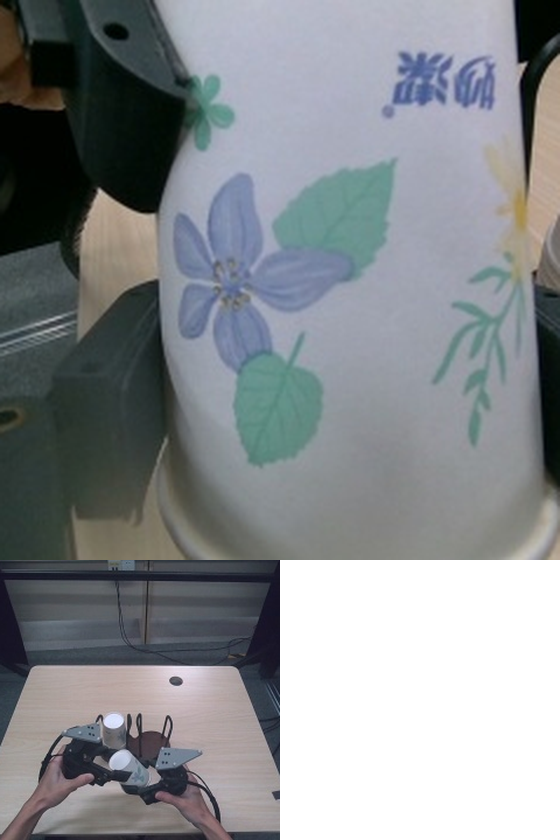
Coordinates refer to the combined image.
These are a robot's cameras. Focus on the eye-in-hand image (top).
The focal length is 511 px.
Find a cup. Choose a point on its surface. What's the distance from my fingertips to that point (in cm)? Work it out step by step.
Where the fingertips would meet: pixel (334, 310), depth: about 11.2 cm
Cup: pixel (350, 291), depth: about 6.2 cm
Ahead = object depth - fingertip depth = 6.2 - 11.2 = -5.0 cm
Right of the fingertips: about -0.2 cm
Down from the fingertips: about -0.5 cm
Distance = sqrt(ahead^2 + right^2 + down^2) = sqrt((-5.0)^2 + (-0.2)^2 + (-0.5)^2) = 5.0 cm
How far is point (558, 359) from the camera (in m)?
0.08
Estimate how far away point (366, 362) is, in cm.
6.4
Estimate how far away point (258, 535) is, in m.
0.07
